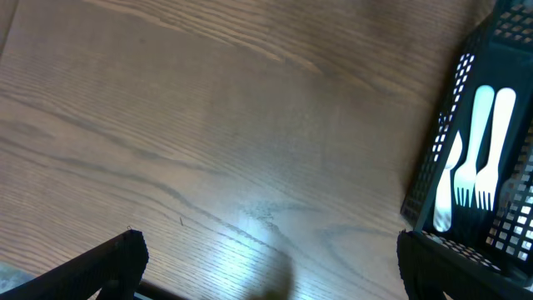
Operator: if the hand moves 700 mm straight ahead, does it still fall short of the white utensil handle seen at column 484, row 98
(Y/N)
Robot: N
Operator: if the hand moves 200 mm straight ahead, does it still fall short of the white fork seen at column 505, row 96
(Y/N)
Robot: Y
Operator: Which way is the white utensil handle seen at column 484, row 98, left or right of the gripper jaws?
Robot: right
Operator: Looking at the image, is the white fork seen at column 505, row 96 situated on the gripper's left or right?
Robot: right
